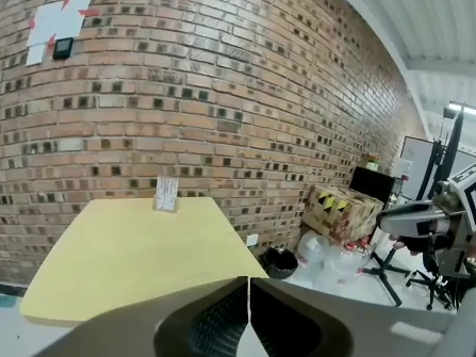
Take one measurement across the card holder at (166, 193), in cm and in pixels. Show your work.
Actual size ≈ 13.7 cm
Edges: (164, 210), (168, 177)
Size in pixels = √((168 - 164)² + (210 - 177)²) = 33 px
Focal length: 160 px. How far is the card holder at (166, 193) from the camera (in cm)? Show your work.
Distance from the camera = focal length · actual size / size in pixels = 160 · 13.7 / 33 = 66.4 cm
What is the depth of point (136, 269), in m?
0.344
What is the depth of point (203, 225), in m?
0.597
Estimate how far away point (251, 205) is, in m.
1.027
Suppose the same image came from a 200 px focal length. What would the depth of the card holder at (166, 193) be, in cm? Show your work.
Distance from the camera = focal length · actual size / size in pixels = 200 · 13.7 / 33 = 83.0 cm
